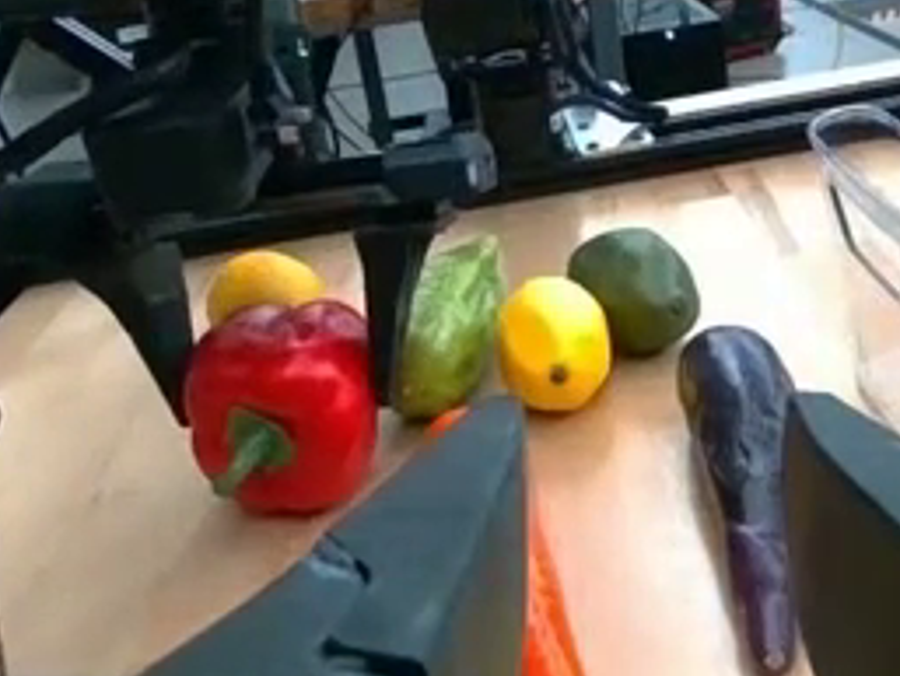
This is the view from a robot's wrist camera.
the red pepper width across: 0.067 m.
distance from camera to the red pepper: 0.416 m.
